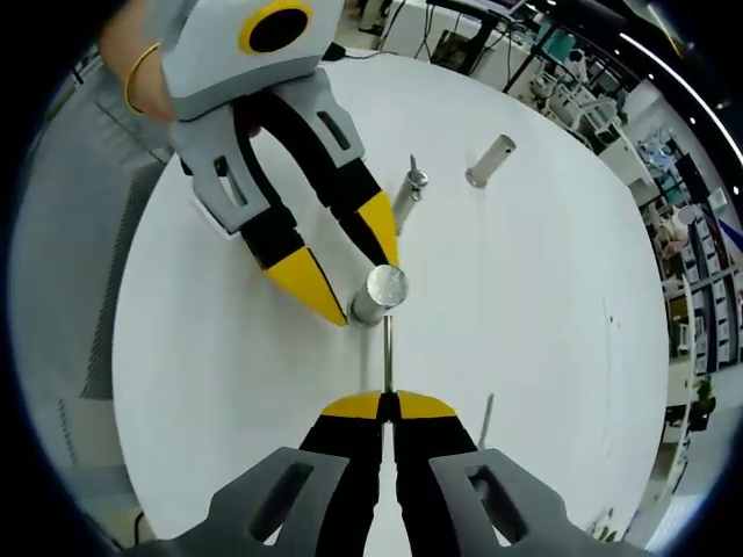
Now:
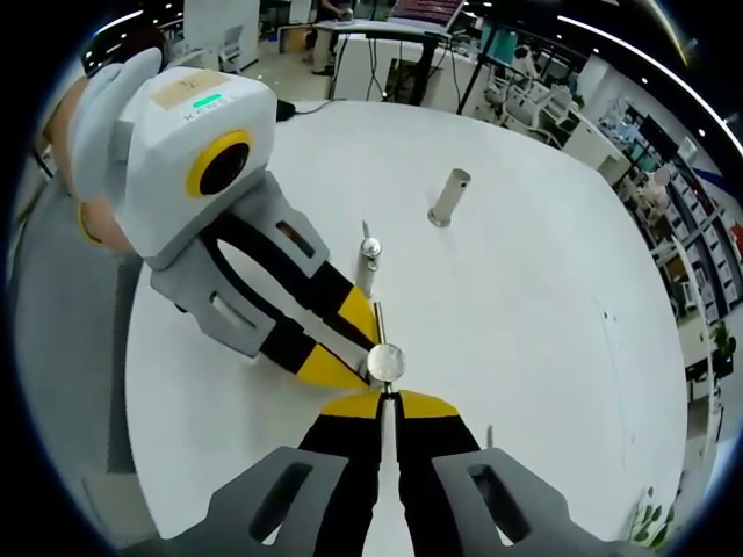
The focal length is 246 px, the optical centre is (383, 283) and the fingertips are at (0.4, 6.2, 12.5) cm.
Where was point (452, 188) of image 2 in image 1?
[496, 152]
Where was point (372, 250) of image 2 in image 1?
[419, 180]
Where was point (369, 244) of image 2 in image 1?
[417, 174]
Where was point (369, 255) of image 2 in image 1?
[415, 185]
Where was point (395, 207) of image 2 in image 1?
[435, 157]
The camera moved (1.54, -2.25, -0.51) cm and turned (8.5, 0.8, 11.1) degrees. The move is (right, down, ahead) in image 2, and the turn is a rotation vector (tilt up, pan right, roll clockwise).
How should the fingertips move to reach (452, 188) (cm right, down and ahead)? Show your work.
Same point in image 1: (496, 152)
Lens distortion: too large to triangulate
Estimated depth ≈ 21.3 cm
Right of the camera ≈ 6.5 cm
Down from the camera ≈ -9.0 cm
Offset = (right, down, depth) - fingertips = (6.5, -9.0, 21.3) - (0.4, 6.2, 12.5) = (6.1, -15.2, 8.8) cm
Would the fingertips close on that exact spot? no
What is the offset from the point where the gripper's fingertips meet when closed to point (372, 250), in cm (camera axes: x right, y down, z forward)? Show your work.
Same point in image 1: (419, 180)
Lens distortion: too large to triangulate
Estimated depth ≈ 14.7 cm
Right of the camera = (x - centre x) × depth / focal length = (372 - 383) × 14.7 / 246 = -0.7 cm
Down from the camera = (y - centre y) × depth / focal length = (250 - 283) × 14.7 / 246 = -2.0 cm
Offset = (right, down, depth) - fingertips = (-0.7, -2.0, 14.7) - (0.4, 6.2, 12.5) = (-1.1, -8.2, 2.2) cm
Would the fingertips close on that exact spot? no
